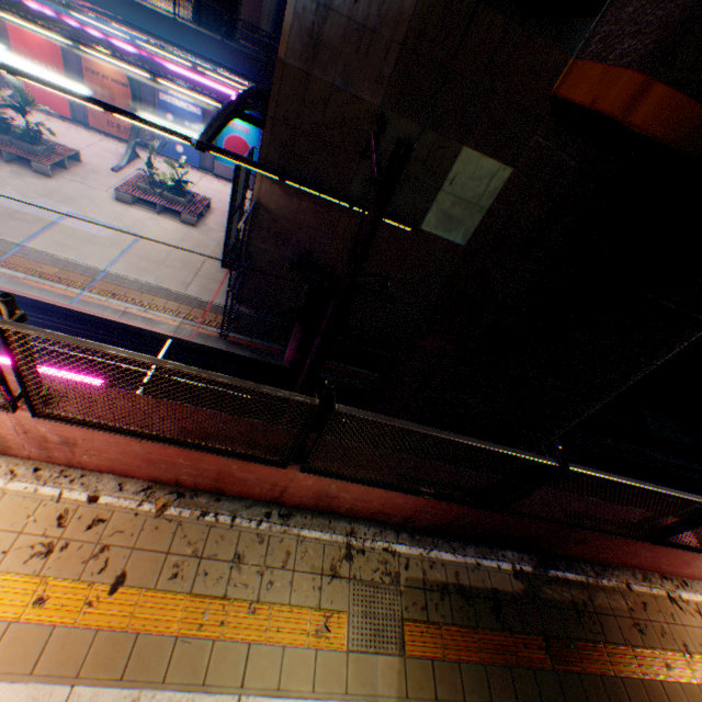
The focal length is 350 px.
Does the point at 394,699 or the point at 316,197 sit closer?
the point at 394,699

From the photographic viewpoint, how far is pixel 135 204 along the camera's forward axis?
1828 cm

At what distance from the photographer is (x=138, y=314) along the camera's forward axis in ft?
44.3

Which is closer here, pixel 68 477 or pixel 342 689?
pixel 342 689

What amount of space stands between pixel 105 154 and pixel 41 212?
303 inches

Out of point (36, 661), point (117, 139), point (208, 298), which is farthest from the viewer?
point (117, 139)

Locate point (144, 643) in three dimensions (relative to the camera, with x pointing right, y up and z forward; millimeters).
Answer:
(-1910, -2700, 3242)

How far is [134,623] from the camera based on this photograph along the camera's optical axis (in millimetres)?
3305

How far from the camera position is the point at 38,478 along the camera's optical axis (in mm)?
3799

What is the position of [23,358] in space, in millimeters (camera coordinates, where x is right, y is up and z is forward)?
(-2554, -56, 2738)

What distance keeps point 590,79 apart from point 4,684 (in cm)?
728

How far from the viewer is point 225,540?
404cm

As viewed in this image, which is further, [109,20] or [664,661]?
[109,20]

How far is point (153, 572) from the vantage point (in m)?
3.62

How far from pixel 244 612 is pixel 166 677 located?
767 millimetres

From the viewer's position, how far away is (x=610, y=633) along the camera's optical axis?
4.93 m

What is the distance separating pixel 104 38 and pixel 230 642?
2296 centimetres

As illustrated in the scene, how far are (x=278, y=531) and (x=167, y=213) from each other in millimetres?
19508

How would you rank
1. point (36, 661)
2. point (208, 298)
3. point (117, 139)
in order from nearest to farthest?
point (36, 661)
point (208, 298)
point (117, 139)

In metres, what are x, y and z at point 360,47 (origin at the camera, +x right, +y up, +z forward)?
(0.26, 8.57, 9.91)

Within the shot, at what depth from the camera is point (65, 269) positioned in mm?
13727

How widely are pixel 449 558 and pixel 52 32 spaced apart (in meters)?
17.7

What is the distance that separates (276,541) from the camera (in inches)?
166
